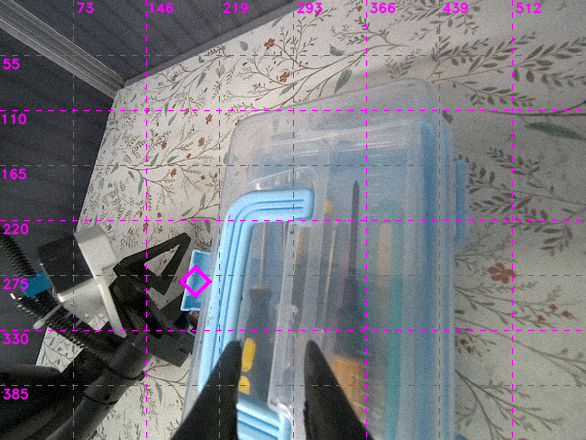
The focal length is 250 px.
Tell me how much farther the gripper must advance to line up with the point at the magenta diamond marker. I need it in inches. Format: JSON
{"estimate_in": 4.6}
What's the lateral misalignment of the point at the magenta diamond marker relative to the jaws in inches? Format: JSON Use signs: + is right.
{"right_in": -2.7}
